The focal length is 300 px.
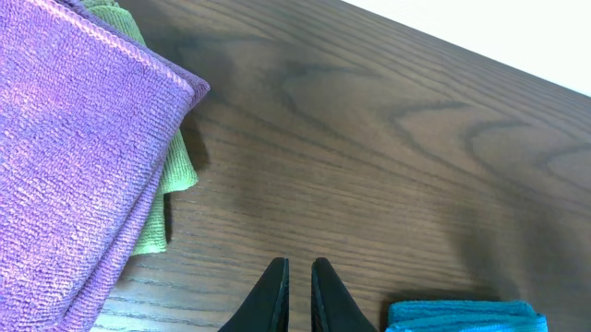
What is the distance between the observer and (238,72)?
0.791 ft

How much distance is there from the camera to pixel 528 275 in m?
0.300

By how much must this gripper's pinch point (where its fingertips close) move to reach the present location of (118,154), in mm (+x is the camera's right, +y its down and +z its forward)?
(-73, -39, 27)

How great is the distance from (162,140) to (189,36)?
0.138 meters

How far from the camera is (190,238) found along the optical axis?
0.212 m

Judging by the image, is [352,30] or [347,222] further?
[352,30]

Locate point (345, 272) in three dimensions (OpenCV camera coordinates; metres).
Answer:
(0.039, 0.086, 0.243)

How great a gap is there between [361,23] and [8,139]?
272 millimetres

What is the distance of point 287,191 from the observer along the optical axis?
239 mm

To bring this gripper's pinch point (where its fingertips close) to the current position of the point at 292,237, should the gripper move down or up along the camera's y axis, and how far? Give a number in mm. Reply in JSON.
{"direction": "down", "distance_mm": 22}

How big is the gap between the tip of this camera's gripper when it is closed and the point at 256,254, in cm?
13.6

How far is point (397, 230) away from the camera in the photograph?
263 mm

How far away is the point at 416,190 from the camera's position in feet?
0.902

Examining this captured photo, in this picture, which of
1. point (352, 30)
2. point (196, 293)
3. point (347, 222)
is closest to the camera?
point (196, 293)

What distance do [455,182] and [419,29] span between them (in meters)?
0.159

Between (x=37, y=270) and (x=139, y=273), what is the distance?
8.8 centimetres

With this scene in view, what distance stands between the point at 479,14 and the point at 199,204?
321mm

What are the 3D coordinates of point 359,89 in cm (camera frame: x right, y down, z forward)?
(5.6, -7.0, 27.2)

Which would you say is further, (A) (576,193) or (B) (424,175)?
(A) (576,193)

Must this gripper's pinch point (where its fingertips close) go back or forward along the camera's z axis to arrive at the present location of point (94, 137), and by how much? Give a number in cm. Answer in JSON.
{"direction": "forward", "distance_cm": 2.4}

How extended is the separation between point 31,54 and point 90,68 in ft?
0.078

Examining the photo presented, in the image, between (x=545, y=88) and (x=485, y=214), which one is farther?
(x=545, y=88)

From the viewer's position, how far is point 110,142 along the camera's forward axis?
121mm

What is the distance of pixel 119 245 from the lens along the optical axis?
14.9 cm

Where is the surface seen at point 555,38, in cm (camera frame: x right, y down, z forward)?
(27.5, -13.8, 31.7)

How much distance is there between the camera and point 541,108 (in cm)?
34.3

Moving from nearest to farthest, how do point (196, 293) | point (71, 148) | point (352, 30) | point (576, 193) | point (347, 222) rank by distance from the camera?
point (71, 148), point (196, 293), point (347, 222), point (352, 30), point (576, 193)
